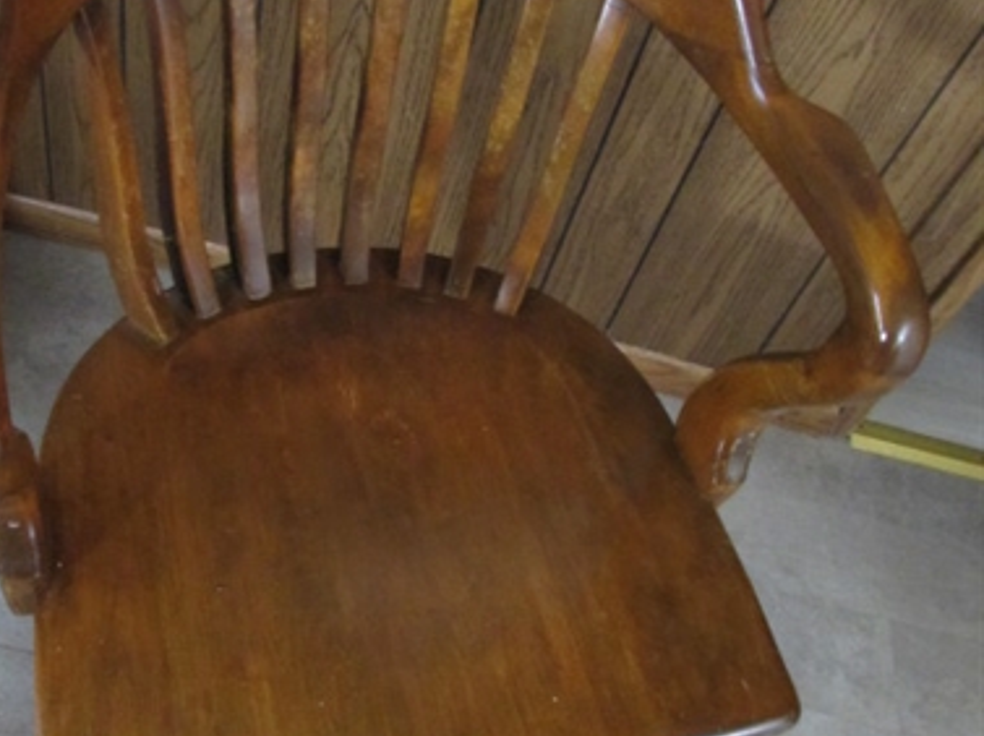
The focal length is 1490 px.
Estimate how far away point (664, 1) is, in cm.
104.2
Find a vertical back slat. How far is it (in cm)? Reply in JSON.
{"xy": [244, 118], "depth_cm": 107.4}
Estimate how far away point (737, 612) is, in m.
1.06
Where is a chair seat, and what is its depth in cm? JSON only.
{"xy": [371, 575], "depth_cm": 105.0}
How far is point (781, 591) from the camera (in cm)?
166.4
